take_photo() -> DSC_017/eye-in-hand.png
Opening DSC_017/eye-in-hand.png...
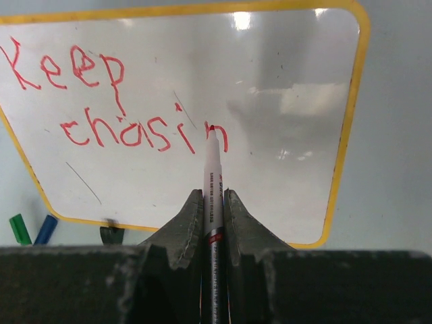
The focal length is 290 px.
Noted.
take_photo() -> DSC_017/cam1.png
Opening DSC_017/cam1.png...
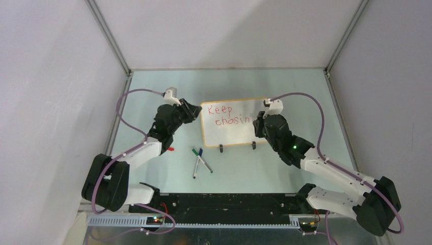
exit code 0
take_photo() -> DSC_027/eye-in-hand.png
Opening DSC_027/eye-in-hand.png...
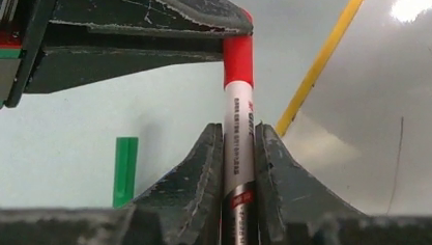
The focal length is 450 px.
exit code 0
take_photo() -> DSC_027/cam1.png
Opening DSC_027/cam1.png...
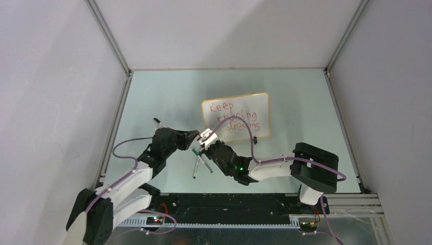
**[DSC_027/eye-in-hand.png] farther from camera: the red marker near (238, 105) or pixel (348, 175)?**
Pixel (348, 175).

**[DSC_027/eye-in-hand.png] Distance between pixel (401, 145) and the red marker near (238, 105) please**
11 cm.

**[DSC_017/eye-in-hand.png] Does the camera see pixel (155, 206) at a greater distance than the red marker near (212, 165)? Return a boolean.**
True

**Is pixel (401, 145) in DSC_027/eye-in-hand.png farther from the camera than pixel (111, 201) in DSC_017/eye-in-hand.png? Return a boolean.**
False

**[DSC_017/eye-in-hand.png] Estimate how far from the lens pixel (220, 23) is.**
18 cm.

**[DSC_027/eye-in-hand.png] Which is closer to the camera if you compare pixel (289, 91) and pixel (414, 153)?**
Pixel (414, 153).

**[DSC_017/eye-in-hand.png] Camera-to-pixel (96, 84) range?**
23 cm.

